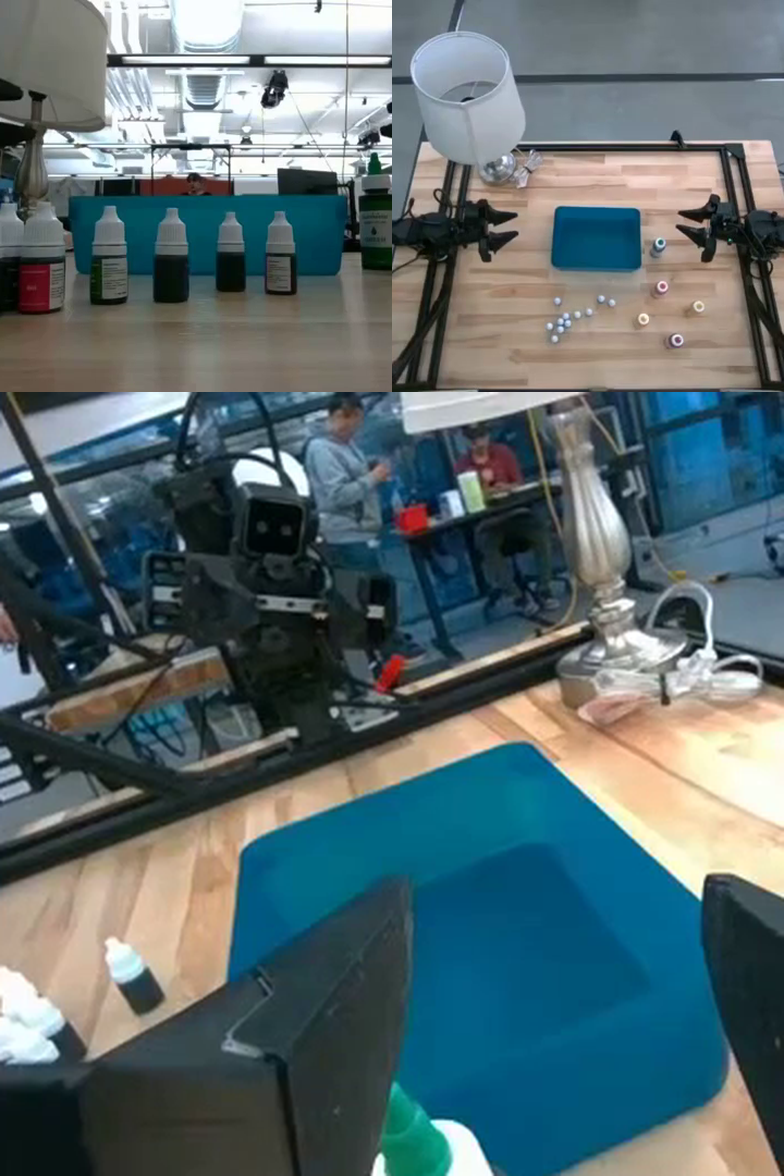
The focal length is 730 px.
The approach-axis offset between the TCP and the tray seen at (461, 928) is 259 mm.
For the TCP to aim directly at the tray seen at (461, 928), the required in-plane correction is 34 mm left and 158 mm down.
